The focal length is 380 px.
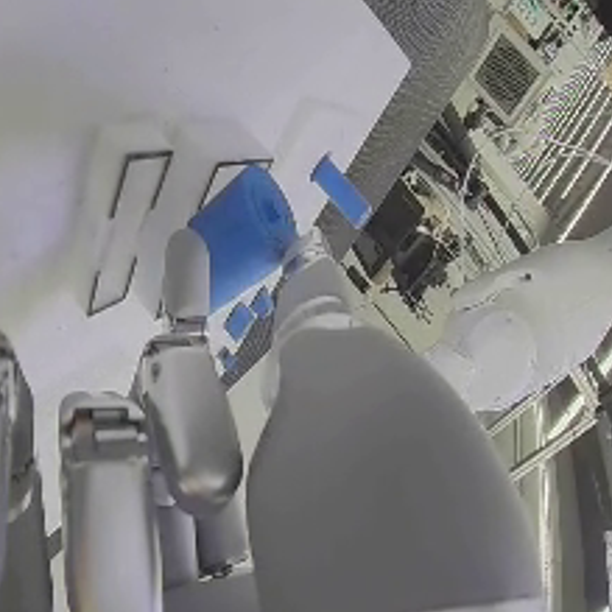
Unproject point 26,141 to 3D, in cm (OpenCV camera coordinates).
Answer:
(-6.6, -3.4, 7.2)

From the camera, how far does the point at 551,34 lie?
7.792 feet

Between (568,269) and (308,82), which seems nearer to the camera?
(308,82)

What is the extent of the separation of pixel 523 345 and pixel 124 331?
1.066 ft

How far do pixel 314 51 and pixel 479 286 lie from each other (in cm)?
26.8

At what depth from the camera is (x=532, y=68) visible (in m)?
2.022

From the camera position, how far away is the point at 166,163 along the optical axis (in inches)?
4.23

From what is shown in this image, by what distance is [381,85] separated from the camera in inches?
10.41

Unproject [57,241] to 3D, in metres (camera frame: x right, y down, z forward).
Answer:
(-0.077, -0.018, 0.100)

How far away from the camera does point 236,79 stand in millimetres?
129

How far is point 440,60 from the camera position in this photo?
370 mm

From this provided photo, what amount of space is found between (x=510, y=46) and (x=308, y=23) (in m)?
2.603

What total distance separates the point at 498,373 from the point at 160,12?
33.3 cm

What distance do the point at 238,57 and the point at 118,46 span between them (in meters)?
0.051

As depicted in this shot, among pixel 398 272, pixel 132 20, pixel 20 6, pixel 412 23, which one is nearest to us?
pixel 20 6

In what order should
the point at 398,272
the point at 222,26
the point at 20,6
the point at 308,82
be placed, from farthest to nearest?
1. the point at 398,272
2. the point at 308,82
3. the point at 222,26
4. the point at 20,6

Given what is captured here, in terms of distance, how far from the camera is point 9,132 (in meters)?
0.067

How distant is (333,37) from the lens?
0.550 ft

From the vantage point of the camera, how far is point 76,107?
80 millimetres

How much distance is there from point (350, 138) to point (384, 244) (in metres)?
1.602

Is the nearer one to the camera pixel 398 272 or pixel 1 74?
pixel 1 74

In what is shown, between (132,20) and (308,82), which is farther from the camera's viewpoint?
(308,82)

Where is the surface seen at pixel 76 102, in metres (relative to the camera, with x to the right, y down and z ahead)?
(-0.056, -0.043, 0.079)
